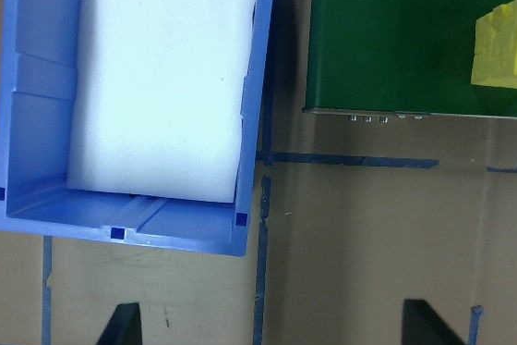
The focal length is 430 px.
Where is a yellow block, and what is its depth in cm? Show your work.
Pixel: (502, 46)
Edges: (499, 6), (499, 87)
Span in the image = 87 - 6 = 81 px
Physical span ≈ 6.4 cm
Distance = focal length · physical span / span in the image = 430 · 6.4 / 81 = 34.0 cm
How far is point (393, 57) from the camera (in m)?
0.381
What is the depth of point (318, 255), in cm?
46.9
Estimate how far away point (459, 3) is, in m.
0.375
